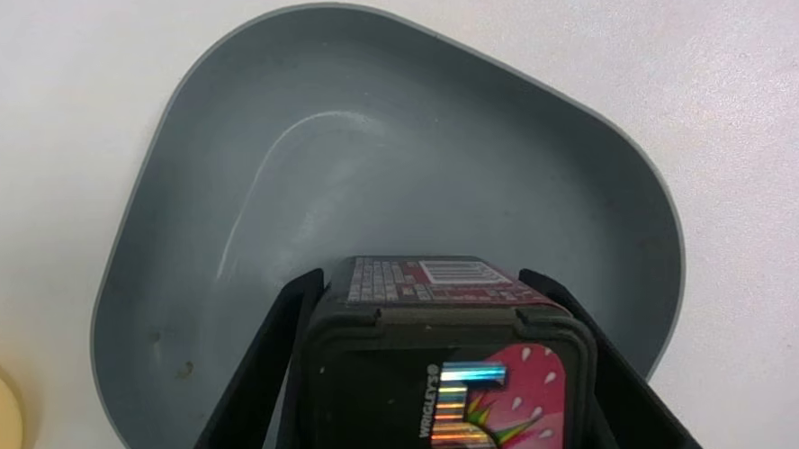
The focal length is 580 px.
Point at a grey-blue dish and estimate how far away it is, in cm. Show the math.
Pixel: (357, 139)
Endpoints: (105, 273), (638, 151)
Size in the image = √((638 − 105)² + (273 − 151)²) = 547 px
Real size ≈ 13.3 cm
Depth = focal length × real size ÷ size in the image = 580 × 13.3 ÷ 547 = 14.1 cm
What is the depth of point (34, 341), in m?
0.178
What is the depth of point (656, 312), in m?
0.143
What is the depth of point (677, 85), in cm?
15.2
